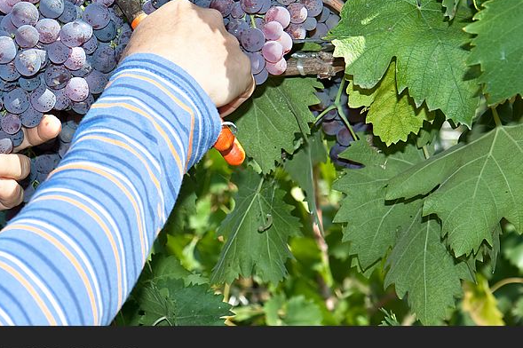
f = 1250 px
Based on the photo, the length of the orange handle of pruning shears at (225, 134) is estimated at 14.8 cm.
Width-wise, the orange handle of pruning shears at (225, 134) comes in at 2.1 cm.
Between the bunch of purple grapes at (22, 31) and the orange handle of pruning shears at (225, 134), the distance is 18.2 cm.
